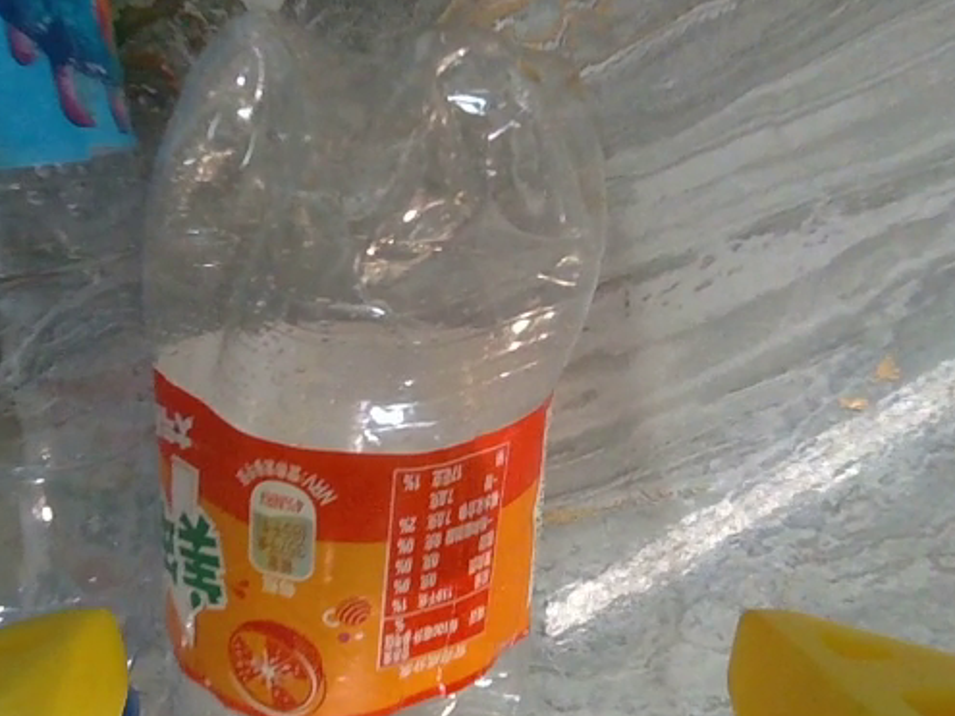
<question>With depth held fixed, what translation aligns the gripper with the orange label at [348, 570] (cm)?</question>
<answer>Left 0.9 centimetres; up 1.0 centimetres.</answer>
